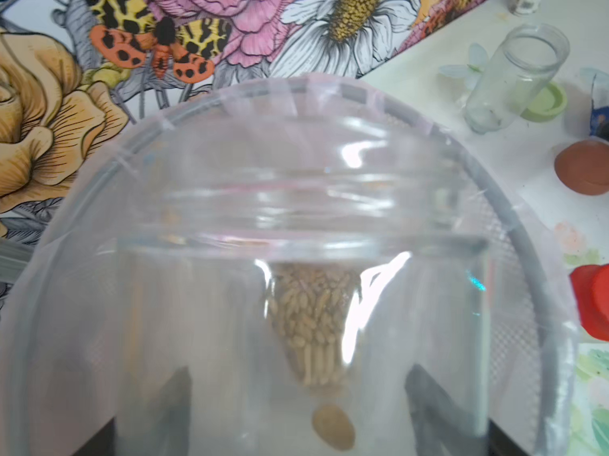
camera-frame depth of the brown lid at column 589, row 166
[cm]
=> ~41.6 cm
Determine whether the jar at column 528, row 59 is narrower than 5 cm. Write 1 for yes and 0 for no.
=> 0
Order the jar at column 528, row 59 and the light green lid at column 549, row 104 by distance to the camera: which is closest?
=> the jar
